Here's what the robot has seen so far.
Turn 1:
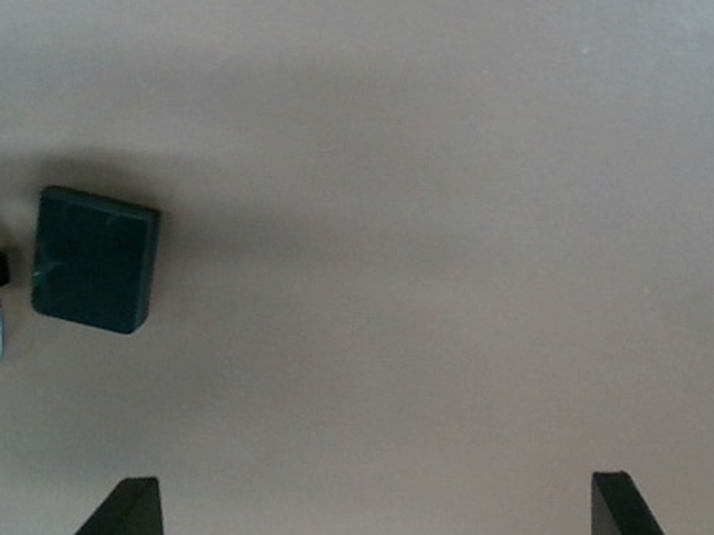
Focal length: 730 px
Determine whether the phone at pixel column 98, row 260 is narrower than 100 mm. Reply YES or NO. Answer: YES.
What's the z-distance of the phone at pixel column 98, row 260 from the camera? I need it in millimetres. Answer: 451 mm.
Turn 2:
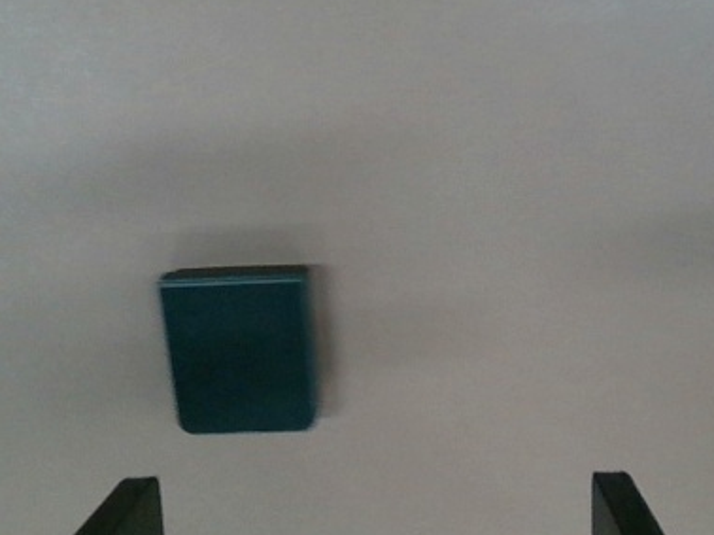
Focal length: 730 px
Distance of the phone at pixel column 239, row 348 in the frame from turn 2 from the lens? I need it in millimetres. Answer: 351 mm.
